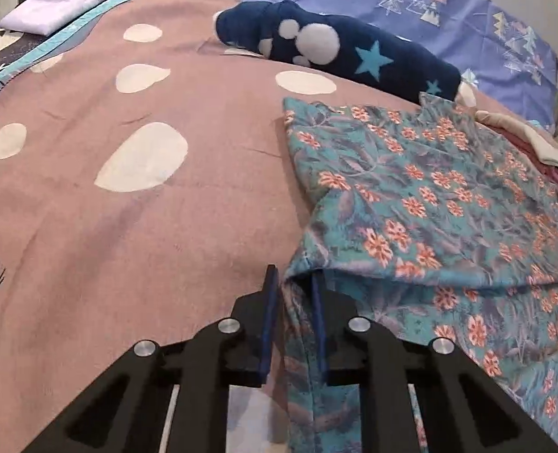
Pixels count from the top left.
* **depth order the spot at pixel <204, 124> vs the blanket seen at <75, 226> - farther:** spot at pixel <204, 124>
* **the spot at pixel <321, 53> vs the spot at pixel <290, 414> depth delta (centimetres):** 22.2
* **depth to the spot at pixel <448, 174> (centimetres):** 20.0
